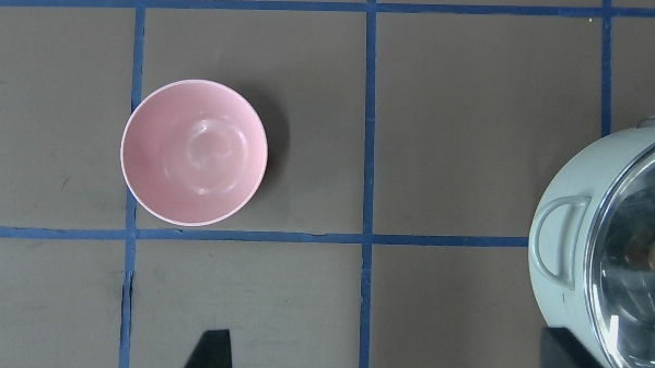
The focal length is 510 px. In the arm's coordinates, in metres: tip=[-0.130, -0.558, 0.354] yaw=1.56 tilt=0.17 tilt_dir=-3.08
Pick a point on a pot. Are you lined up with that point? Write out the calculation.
Pot: pixel (626, 291)
Spot straight below the gripper: (360, 238)
Offset right in the picture ≈ 0.240 m
Offset up in the picture ≈ -0.045 m
Picture right, in the arm's axes = (cos(yaw), sin(yaw)) = (cos(1.56), sin(1.56)) = (0.011, 1.000)
Picture up, in the arm's axes = (-sin(yaw), cos(yaw)) = (-1.000, 0.011)
Move = offset right · picture right + offset up · picture up = 0.240 · (0.011, 1.000) + (-0.045) · (-1.000, 0.011) = (0.048, 0.240) m
New position = tip + move = (-0.130, -0.558) + (0.048, 0.240) = (-0.082, -0.318) m
Distance to move = √(0.048² + 0.240²) = 0.245 m
Lined up (within 0.02 m)? 0.245 ≥ 0.02, so no
